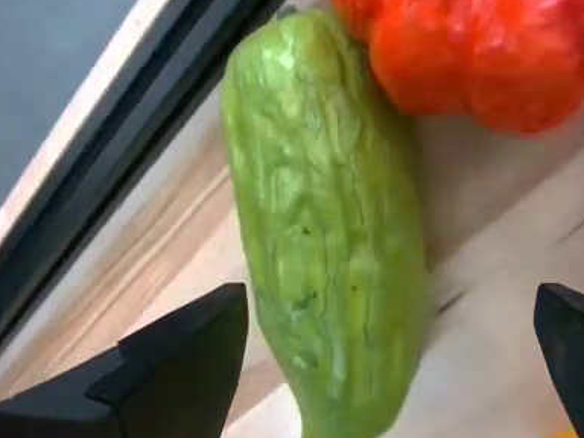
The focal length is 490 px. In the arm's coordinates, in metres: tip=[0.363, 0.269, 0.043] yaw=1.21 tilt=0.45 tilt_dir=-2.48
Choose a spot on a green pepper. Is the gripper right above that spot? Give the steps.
Green pepper: at (324, 288)
Going straight down, the gripper lands at: (415, 294)
Offset right in the image ≈ -0.017 m
Offset up in the image ≈ 0.003 m
Image right, in the arm's axes = (cos(yaw), sin(yaw)) = (cos(1.21), sin(1.21)) = (0.353, 0.936)
Image up, in the arm's axes = (-sin(yaw), cos(yaw)) = (-0.936, 0.353)
Move = offset right × image right + offset up × image up = -0.017 × (0.353, 0.936) + 0.003 × (-0.936, 0.353) = (-0.009, -0.015) m
New position = tip + move = (0.363, 0.269) + (-0.009, -0.015) = (0.354, 0.254) m
Length of the move = √((-0.009)² + (-0.015)²) = 0.017 m
Lined up (within 0.02 m)? 0.017 < 0.02, so yes
